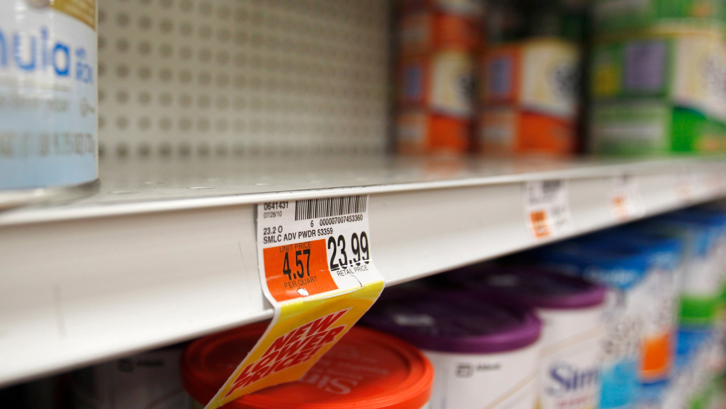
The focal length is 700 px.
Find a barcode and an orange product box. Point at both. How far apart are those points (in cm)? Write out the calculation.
Barcode: pixel (329, 206), depth ~ 28.4 cm
Orange product box: pixel (524, 132), depth ~ 71.5 cm
Gap in the image plane ~ 19.3 cm
Depth gap = 71.5 - 28.4 = 43.1 cm
Total distance = sqrt(gap in the image plane**2 + depth gap**2) = sqrt(19.3**2 + 43.1**2) = 47.2 cm
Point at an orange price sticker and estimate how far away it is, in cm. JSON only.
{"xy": [297, 270], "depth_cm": 27.8}
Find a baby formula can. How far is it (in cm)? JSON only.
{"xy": [325, 382], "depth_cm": 35.7}
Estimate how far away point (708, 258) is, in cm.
77.1
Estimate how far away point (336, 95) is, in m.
0.723
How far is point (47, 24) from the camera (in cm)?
22.9
